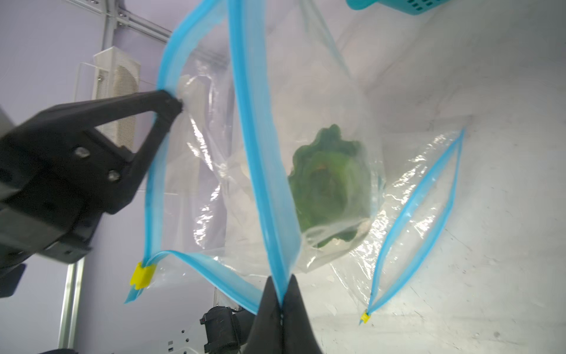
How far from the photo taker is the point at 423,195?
25.4 centimetres

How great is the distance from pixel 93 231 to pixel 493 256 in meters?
0.356

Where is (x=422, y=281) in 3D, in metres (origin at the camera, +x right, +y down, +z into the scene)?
(0.178, 0.126, 0.247)

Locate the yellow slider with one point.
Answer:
[142,275]

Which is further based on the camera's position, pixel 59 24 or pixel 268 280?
pixel 59 24

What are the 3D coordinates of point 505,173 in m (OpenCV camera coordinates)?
(0.227, 0.001, 0.199)

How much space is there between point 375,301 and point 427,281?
79 mm

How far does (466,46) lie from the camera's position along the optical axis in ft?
0.757

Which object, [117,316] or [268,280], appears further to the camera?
[117,316]

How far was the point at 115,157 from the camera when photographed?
144 millimetres

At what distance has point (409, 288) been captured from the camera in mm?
259

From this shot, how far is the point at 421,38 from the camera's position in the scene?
10.59 inches

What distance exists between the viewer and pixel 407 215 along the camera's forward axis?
10.38 inches

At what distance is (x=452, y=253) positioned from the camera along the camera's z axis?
22.7cm

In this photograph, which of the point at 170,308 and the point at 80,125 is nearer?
the point at 80,125

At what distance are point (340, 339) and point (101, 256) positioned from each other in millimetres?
653

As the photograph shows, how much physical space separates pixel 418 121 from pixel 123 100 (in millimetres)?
320

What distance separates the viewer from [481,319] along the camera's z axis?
0.671ft
